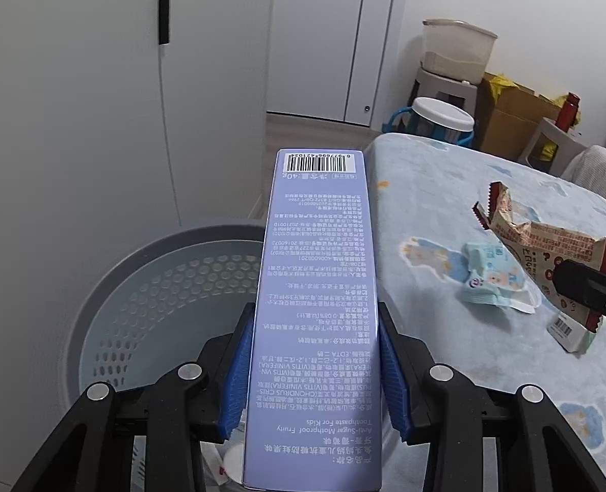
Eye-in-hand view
* **the spot at pixel (x=503, y=398) range from camera:** 68 mm
* **the spot at pixel (x=142, y=42) range from camera:** 296 mm
* **the spot at pixel (x=385, y=157) range from camera:** 476 mm
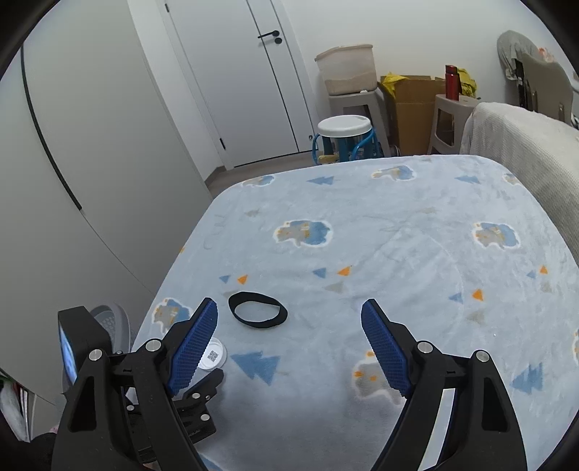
* **the spot at pixel (x=394, y=136) range from camera:** 1203 mm
* **the spot at pixel (x=329, y=116) range from camera:** 1436 mm
* **the spot at pixel (x=267, y=171) range from camera:** 1649 mm
